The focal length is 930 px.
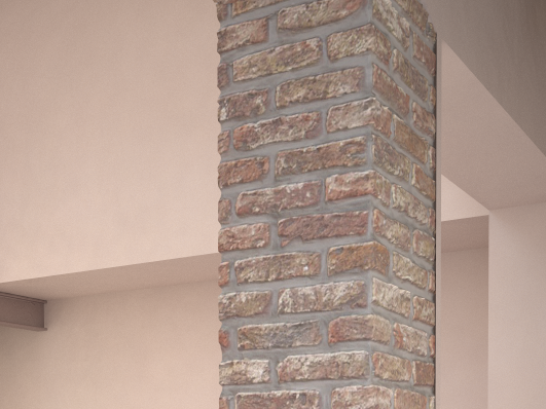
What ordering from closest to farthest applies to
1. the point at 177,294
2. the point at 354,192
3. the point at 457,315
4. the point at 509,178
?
the point at 354,192, the point at 509,178, the point at 457,315, the point at 177,294

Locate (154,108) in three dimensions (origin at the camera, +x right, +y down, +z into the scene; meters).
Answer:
(-0.66, -0.51, 5.50)

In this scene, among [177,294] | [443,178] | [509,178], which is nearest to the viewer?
[509,178]

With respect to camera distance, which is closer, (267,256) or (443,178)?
(267,256)

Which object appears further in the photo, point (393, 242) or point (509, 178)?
point (509, 178)

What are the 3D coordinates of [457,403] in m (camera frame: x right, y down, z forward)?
(0.99, 1.03, 4.98)

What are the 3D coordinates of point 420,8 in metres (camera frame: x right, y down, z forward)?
(0.35, -0.45, 2.52)

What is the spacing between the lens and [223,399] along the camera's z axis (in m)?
2.21

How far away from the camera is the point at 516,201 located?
4230mm

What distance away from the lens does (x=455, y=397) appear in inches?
196

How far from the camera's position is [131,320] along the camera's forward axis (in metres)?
6.13

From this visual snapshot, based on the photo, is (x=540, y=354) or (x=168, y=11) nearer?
(x=540, y=354)

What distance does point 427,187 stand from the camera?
247 centimetres

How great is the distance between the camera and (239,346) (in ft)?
7.29

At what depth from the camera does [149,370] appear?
235 inches

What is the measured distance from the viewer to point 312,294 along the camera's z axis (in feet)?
7.08

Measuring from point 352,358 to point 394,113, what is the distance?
0.59 m

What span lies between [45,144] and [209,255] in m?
1.37

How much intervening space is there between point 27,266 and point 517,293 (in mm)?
2989

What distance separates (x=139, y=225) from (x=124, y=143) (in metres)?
0.48

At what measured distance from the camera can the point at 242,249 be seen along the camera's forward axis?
228 centimetres

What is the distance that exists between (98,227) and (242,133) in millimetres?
3337

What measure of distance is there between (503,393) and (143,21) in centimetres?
293
